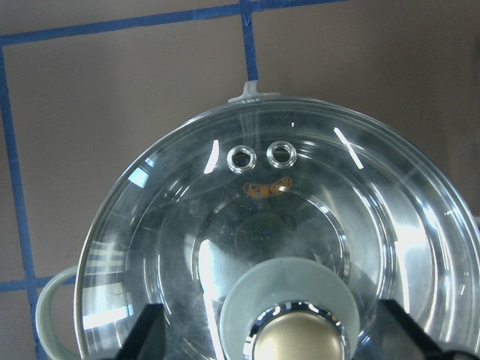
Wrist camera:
Say whether the pot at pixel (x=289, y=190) is left of the gripper. Yes or no?
Answer: No.
Would the gripper still be short of the pot after advancing 20 cm in the direction it points? Yes or no?
Answer: No.
